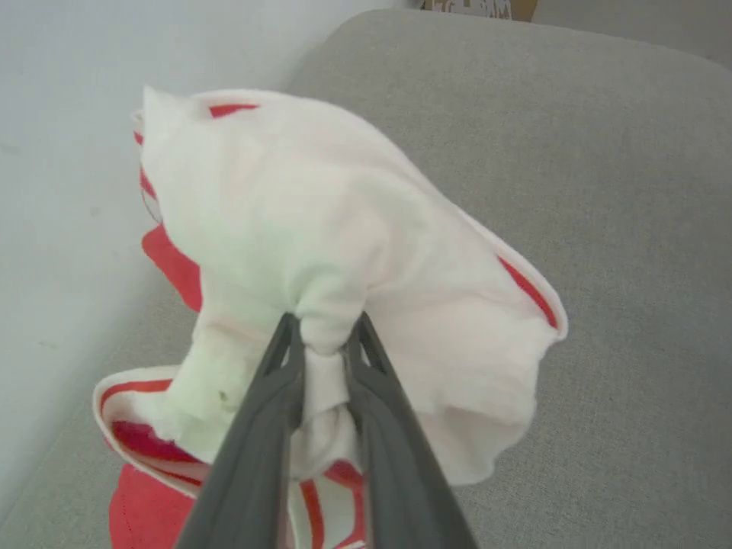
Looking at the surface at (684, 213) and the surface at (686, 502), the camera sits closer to the surface at (686, 502).
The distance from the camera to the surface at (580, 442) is 25.3 centimeters.
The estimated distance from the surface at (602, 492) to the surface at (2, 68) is 46.0 centimeters.
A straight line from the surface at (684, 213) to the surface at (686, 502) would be 23.2 centimeters long.
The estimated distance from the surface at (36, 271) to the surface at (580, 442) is 42.0 centimeters.
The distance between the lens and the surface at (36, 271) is 27.4 centimeters.
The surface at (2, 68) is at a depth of 20.0 centimeters.
